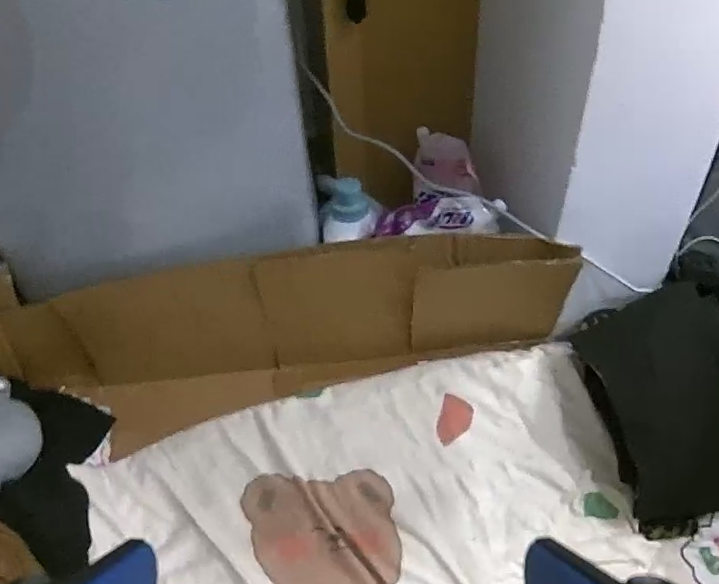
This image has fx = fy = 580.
Between pixel <235, 424> and pixel <156, 188>, what's the distance, in cm?
Approximately 34.7 cm.

Is pixel <450, 321> located more distant from the camera compared to pixel <156, 188>?
Yep.

Pixel <465, 561> is how far from the camera, in cm?
Approximately 66.2 cm.

What distance is pixel <221, 356> from the camera at, in cm?
Approximately 84.3 cm.

